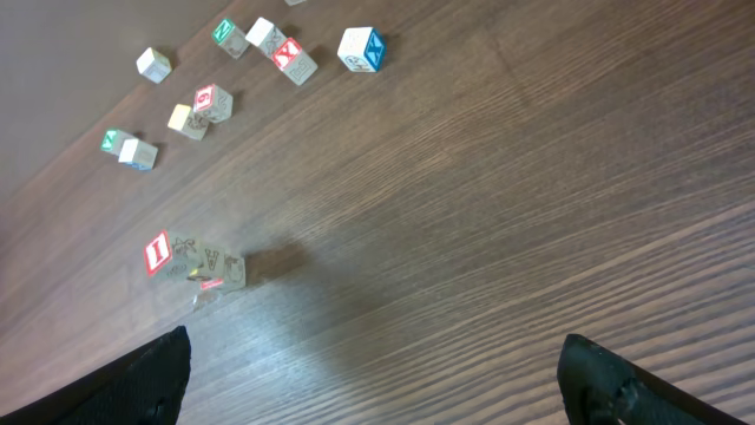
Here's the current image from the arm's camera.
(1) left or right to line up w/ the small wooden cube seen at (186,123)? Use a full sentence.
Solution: For alignment with the small wooden cube seen at (186,123), the direction of travel is left.
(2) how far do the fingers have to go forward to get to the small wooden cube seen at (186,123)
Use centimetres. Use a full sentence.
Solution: Projected onto the approach axis, the distance from the fingertips to the small wooden cube seen at (186,123) comes to 38.4 cm.
